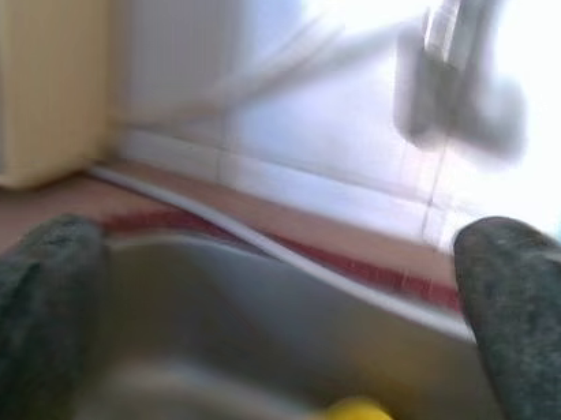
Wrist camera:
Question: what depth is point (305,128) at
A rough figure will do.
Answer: ~482 millimeters

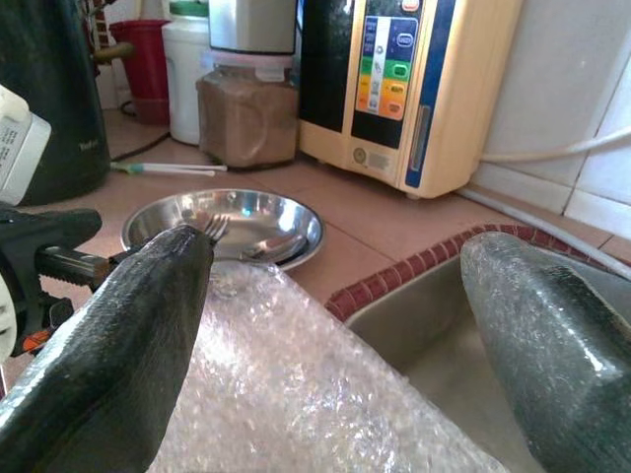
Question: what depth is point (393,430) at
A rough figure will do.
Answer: ~164 millimeters

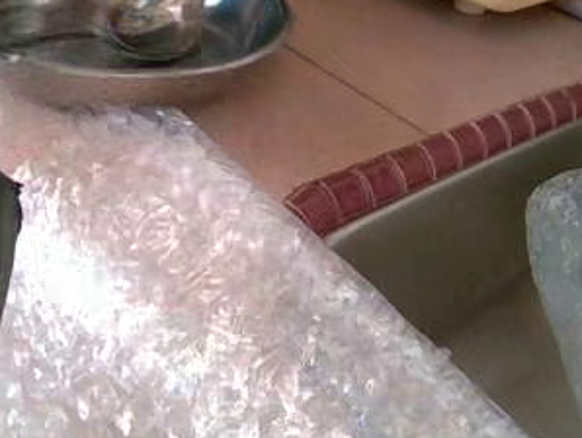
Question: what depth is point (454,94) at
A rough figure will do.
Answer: ~397 millimeters

